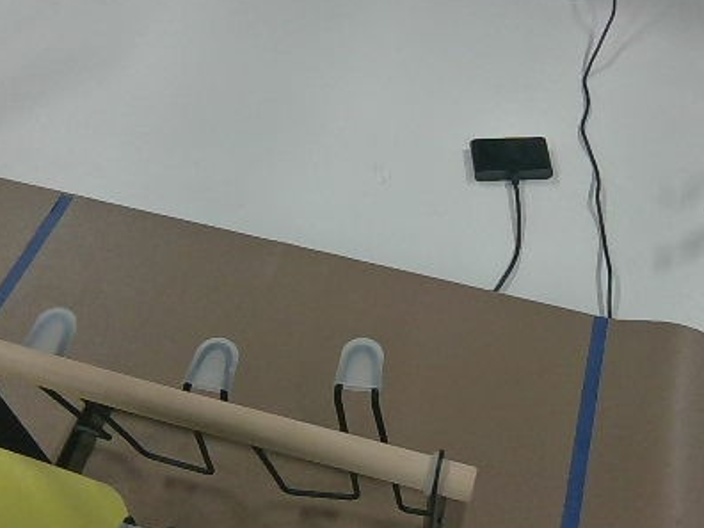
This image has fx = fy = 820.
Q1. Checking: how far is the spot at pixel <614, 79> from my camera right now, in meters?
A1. Roughly 0.853 meters.

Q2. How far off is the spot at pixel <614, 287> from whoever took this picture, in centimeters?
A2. Roughly 69.8 centimeters.

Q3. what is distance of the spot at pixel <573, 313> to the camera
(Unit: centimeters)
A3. Roughly 55.9 centimeters.

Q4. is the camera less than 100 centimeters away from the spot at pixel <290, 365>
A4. Yes.

